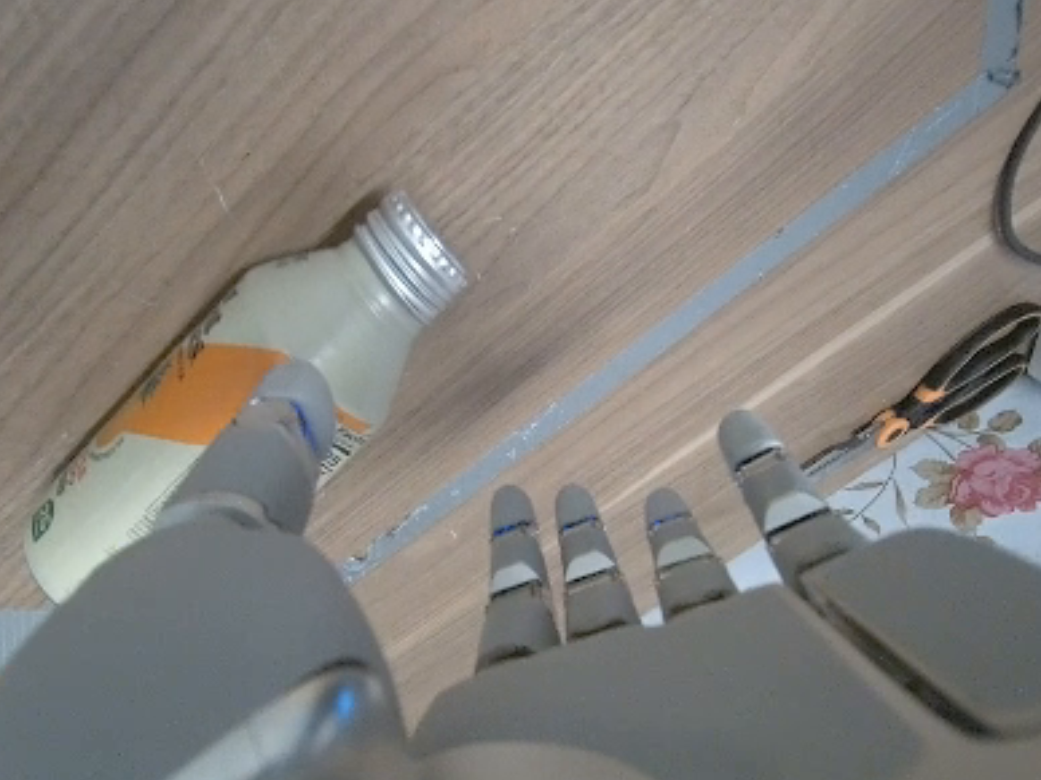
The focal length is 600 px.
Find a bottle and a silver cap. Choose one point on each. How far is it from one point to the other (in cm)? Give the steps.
Bottle: pixel (331, 309), depth: about 19.0 cm
Silver cap: pixel (409, 255), depth: about 18.9 cm
Difference in the image plane: about 2.9 cm
Depth difference = 19.0 - 18.9 = 0.1 cm
Total distance = sqrt(difference in the image plane^2 + depth difference^2) = sqrt(2.9^2 + 0.1^2) = 2.9 cm
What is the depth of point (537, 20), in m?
0.198
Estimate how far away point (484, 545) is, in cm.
38.1
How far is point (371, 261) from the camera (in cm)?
19.1
